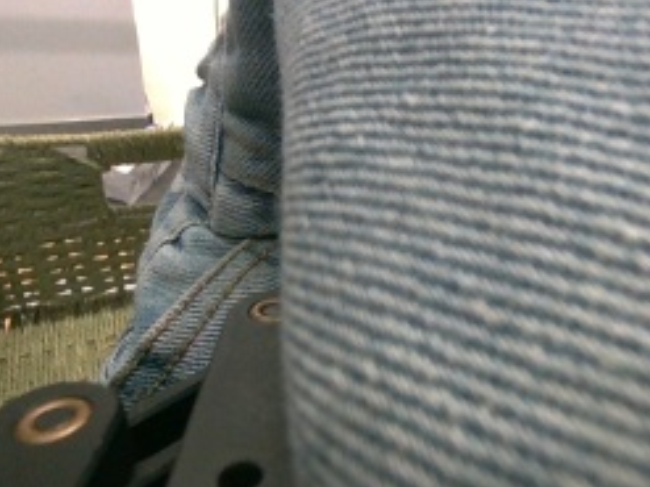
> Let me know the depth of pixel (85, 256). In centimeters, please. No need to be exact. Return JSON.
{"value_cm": 35}
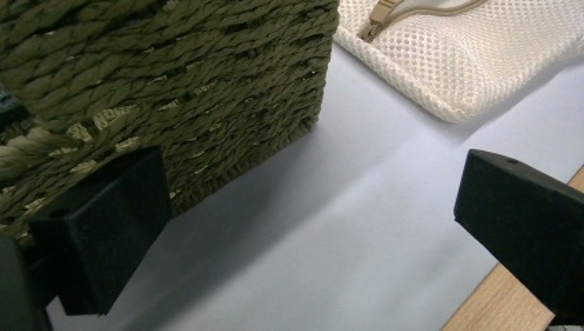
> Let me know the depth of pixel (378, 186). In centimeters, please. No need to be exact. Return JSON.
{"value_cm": 14}
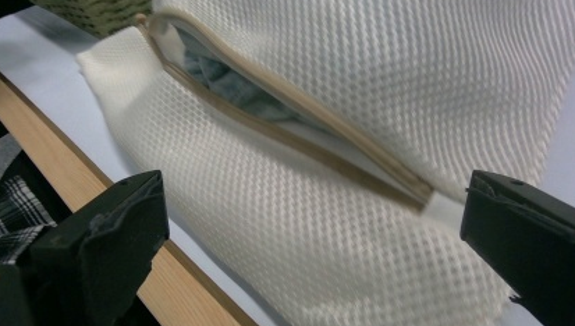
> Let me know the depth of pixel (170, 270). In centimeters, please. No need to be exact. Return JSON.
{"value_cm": 17}
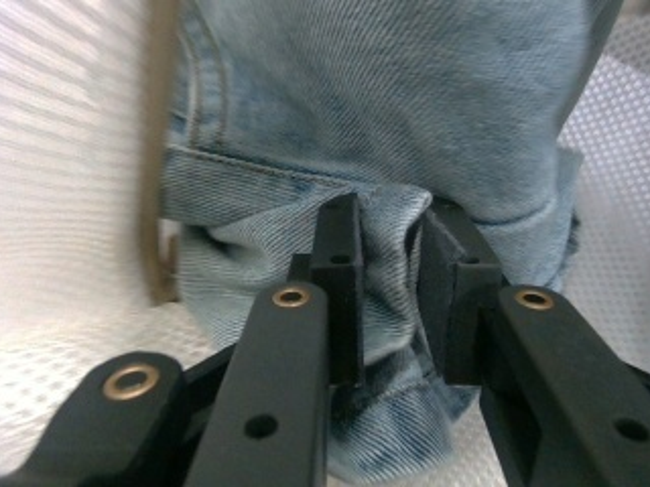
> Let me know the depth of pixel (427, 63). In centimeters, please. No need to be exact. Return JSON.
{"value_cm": 11}
